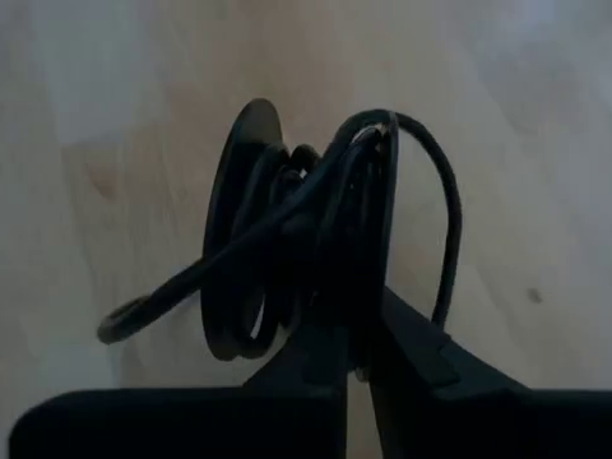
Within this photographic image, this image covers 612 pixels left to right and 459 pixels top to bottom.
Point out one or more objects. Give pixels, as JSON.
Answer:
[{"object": "cord", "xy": [314, 242]}]

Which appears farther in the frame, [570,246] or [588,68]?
[588,68]

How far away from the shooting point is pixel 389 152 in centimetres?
10.3

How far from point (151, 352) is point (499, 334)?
117 millimetres

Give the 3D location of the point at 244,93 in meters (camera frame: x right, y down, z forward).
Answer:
(-0.025, -0.055, 0.169)

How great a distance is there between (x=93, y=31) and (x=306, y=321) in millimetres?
167

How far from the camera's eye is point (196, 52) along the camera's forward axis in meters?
0.175

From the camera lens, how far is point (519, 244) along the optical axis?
151 millimetres

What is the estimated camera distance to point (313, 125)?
0.542 feet

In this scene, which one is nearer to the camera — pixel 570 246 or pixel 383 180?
pixel 383 180

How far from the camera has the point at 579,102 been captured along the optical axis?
17.3 cm

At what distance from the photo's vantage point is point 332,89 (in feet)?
0.561

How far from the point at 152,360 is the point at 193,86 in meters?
0.106

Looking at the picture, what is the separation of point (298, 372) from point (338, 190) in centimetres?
5.1

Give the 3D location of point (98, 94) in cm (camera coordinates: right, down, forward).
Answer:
(-8.2, -5.4, 16.7)

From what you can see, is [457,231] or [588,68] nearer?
[457,231]

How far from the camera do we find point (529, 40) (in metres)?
0.183

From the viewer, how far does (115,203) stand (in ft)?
0.498
